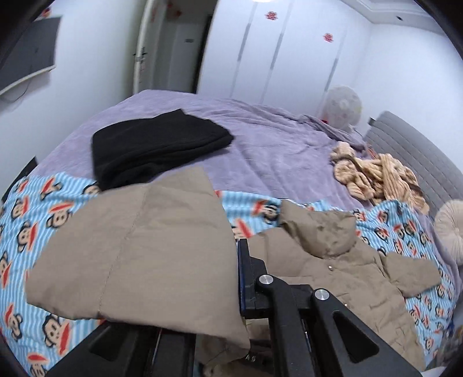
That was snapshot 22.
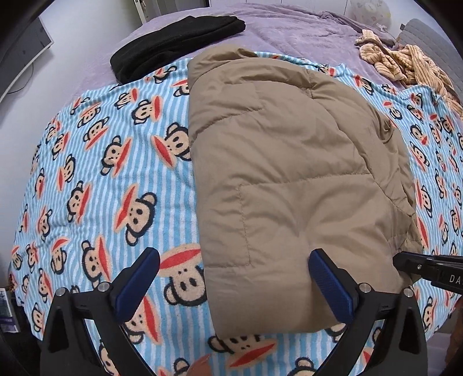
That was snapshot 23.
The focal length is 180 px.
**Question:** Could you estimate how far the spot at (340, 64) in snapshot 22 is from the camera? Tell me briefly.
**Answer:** Approximately 151.2 centimeters.

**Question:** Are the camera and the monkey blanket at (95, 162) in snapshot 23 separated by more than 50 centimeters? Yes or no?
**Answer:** no

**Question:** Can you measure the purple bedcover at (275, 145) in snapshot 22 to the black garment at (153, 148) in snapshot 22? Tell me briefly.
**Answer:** Estimated: 53.8 centimeters.

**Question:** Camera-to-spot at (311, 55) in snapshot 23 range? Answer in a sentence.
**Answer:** It's 39.0 centimeters away.

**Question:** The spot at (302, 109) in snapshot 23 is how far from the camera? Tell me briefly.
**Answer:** About 14.8 centimeters.

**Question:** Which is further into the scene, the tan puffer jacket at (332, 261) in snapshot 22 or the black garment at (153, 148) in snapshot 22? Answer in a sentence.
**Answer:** The black garment is the farther one.

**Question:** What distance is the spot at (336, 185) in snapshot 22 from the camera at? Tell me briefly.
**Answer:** Depth: 69.8 centimeters.

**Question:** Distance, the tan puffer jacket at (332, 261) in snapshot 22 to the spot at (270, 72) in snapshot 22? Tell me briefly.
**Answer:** approx 210.5 centimeters

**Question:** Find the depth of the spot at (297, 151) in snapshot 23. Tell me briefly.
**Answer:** Looks like 14.2 centimeters.

